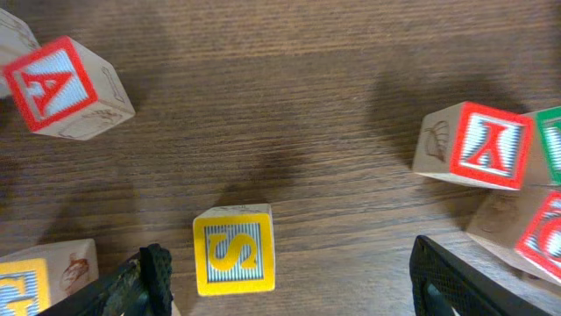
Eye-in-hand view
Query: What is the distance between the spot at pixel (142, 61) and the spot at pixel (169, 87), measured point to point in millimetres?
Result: 20
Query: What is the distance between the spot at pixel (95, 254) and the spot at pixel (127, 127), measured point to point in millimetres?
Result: 65
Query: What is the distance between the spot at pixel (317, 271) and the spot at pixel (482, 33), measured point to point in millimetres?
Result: 153
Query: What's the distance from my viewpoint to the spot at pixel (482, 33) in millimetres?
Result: 150
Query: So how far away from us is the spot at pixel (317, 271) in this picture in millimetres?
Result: 144
